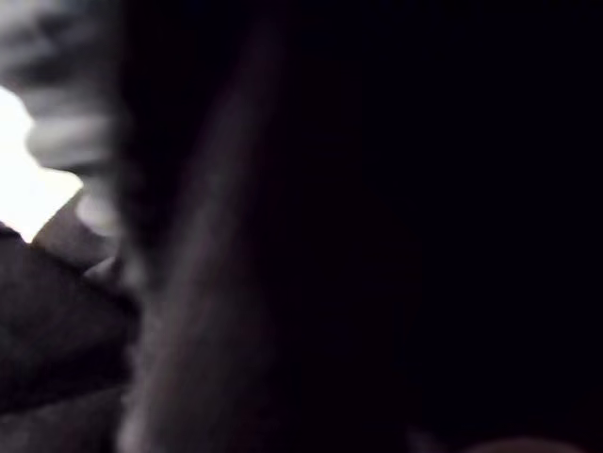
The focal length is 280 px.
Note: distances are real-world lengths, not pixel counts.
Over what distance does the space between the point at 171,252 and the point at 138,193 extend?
12 millimetres

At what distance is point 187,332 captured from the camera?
0.042m

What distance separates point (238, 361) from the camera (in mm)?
39

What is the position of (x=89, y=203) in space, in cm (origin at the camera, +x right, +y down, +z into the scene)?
(-4.7, -0.8, 6.4)

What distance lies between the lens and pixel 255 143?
0.138ft

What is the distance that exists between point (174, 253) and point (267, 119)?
26 mm

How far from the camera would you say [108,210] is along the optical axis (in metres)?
0.052

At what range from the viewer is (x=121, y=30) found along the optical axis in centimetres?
4.0

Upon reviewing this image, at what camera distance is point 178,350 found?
0.042 m

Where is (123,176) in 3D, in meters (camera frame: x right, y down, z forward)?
(-0.029, -0.011, 0.049)

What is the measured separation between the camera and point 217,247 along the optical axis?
0.043 meters

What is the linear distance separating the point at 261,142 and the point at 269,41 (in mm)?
14

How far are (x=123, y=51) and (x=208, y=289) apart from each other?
0.037 m

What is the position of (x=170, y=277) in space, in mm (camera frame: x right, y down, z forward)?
(-20, 7, 46)

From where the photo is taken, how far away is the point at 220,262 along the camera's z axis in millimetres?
43

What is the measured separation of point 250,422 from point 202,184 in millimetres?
40

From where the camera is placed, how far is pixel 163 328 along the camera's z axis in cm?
4.4
